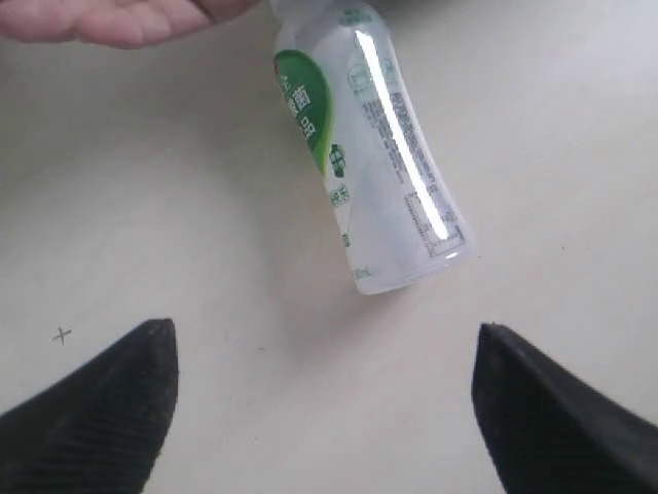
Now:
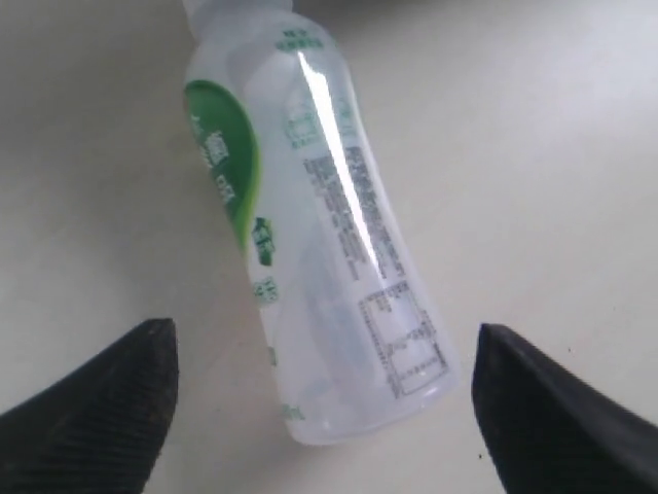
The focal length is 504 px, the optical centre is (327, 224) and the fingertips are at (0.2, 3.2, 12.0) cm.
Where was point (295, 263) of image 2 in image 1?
[359, 174]
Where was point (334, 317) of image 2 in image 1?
[387, 208]
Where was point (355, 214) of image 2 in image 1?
[399, 139]
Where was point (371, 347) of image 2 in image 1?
[413, 226]
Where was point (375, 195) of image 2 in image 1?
[412, 126]
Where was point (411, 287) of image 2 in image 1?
[440, 189]
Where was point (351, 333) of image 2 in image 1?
[399, 218]
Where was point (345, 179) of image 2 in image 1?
[391, 115]
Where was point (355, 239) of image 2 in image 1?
[400, 156]
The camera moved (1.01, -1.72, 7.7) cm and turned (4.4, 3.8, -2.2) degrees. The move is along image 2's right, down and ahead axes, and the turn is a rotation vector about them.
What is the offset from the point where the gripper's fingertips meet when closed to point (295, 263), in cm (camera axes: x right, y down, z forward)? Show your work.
Same point in image 1: (359, 174)
Lens distortion: small
Corrected for the turn = (359, 174) rotated by (-4.4, -3.8, 2.2) degrees = (327, 214)
Disparity in y = 214 − 263 = -49 px
Pixels from centre = 214 − 224 = -10 px
Depth = (focal length × move down − pixels from centre × move ahead) / disparity = (504 × (-1.72) − (-10) × 7.7) / (-49) = (-866.88 − (-77)) / (-49) = -789.88 / (-49) = 16.1 cm
Right of the camera = (x − centre x) × depth / focal length = (295 − 327) × 16.1 / 504 = -1.0 cm
Down from the camera = (y − centre y) × depth / focal length = (263 − 224) × 16.1 / 504 = 1.2 cm
From the fingertips = (right, down, depth) − fingertips = (-1.0, 1.2, 16.1) − (0.2, 3.2, 12.0) = (-1.2, -2.0, 4.1) cm
Between the fingers? no
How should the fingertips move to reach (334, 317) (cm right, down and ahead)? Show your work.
Same point in image 1: (387, 208)
Lens distortion: small
Corrected for the turn = (387, 208) rotated by (-4.4, -3.8, 2.2) degrees = (353, 248)
Disparity in y = 248 − 317 = -69 px
Pixels from centre = 248 − 224 = 24 px
Depth = (focal length × move down − pixels from centre × move ahead) / disparity = (504 × (-1.72) − 24 × 7.7) / (-69) = (-866.88 − 184.8) / (-69) = -1051.68 / (-69) = 15.2 cm
Right of the camera = (x − centre x) × depth / focal length = (334 − 327) × 15.2 / 504 = 0.2 cm
Down from the camera = (y − centre y) × depth / focal length = (317 − 224) × 15.2 / 504 = 2.8 cm
From the fingertips = (right, down, depth) − fingertips = (0.2, 2.8, 15.2) − (0.2, 3.2, 12.0) = (0.0, -0.4, 3.2) cm
Between the fingers? no
